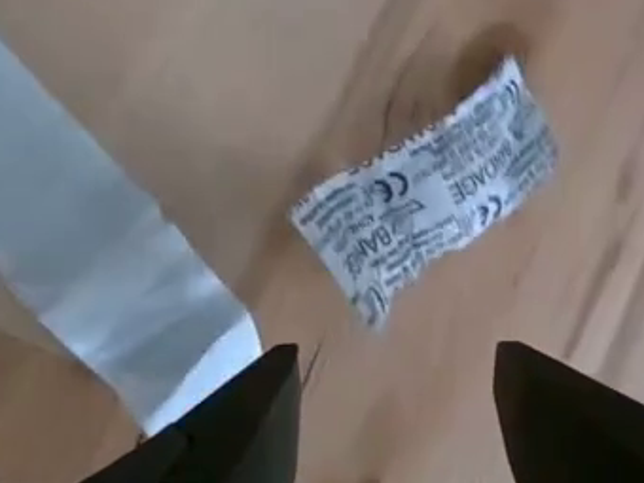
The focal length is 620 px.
Question: Which of the plain white sachet at pixel (42,250) or the printed sachet at pixel (430,190) could be slid right, as the camera sees it, without getting any closer to the other?
Answer: the printed sachet

Question: If a laser pointer held at the printed sachet at pixel (430,190) put its dot on the plain white sachet at pixel (42,250), in which direction across the image was it shining, right or left?
Answer: left

